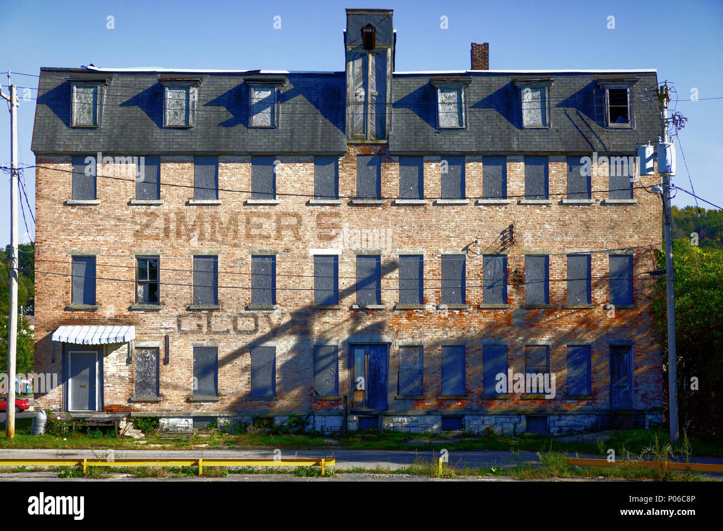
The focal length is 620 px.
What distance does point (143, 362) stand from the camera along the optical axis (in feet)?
77.0

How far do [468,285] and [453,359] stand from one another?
2.90 meters

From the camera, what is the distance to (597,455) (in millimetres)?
18875

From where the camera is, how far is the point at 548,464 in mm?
15297

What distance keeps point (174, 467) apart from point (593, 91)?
821 inches

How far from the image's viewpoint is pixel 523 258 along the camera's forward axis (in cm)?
2422

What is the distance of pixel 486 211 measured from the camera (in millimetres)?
24203

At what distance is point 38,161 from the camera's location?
23781 millimetres

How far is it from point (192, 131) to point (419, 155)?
8913 millimetres

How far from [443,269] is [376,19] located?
33.9 feet

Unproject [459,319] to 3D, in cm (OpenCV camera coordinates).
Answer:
(380, 210, 2402)

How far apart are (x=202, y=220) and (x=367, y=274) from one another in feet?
22.0

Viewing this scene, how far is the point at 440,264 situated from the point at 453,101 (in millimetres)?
6608

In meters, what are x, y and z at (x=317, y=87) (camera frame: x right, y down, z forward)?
(-1.77, -7.21, 25.11)

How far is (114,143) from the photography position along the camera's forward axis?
78.5ft

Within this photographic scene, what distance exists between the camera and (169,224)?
939 inches

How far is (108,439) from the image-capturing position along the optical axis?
21.8m

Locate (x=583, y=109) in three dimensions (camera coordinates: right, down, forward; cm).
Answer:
(891, -630, 2495)
